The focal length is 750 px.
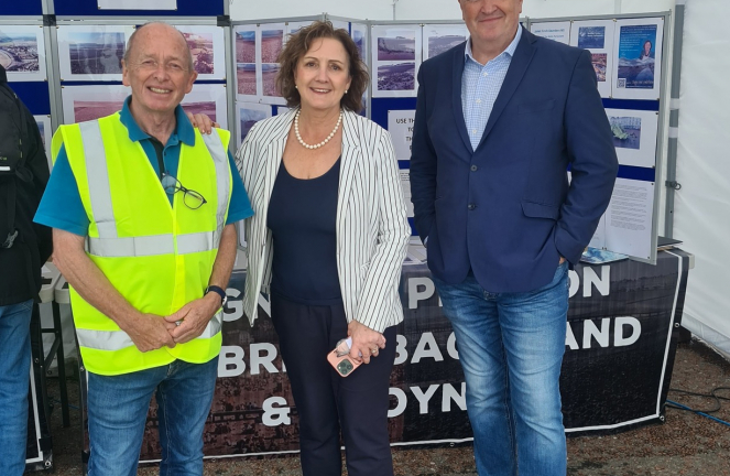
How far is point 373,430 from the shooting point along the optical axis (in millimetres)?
2286

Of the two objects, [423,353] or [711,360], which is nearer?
[423,353]

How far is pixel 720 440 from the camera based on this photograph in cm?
349

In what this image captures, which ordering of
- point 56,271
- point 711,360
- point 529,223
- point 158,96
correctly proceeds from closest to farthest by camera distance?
point 158,96
point 529,223
point 56,271
point 711,360

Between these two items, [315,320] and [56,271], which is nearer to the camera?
[315,320]

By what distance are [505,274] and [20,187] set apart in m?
1.63

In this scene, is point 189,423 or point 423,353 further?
point 423,353

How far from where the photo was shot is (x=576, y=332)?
338 cm

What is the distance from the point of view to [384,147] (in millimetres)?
2241

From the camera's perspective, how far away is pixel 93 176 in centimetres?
188

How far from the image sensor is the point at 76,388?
4192mm

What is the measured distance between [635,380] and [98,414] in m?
2.49

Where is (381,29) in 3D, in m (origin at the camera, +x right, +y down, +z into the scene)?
(0.08, -1.00, 3.58)

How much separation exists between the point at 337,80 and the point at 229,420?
5.60ft

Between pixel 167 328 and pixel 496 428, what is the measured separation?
47.1 inches

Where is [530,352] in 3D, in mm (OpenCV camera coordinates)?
(516, 356, 2361)

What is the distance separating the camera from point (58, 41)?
129 inches

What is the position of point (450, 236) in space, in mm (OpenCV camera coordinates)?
(272, -5, 2386)

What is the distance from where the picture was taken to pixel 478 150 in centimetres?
230

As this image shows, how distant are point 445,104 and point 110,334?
1224 millimetres

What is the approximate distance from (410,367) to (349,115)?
4.58 feet

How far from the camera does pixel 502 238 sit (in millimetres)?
2303

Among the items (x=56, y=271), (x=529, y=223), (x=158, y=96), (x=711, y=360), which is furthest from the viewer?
(x=711, y=360)
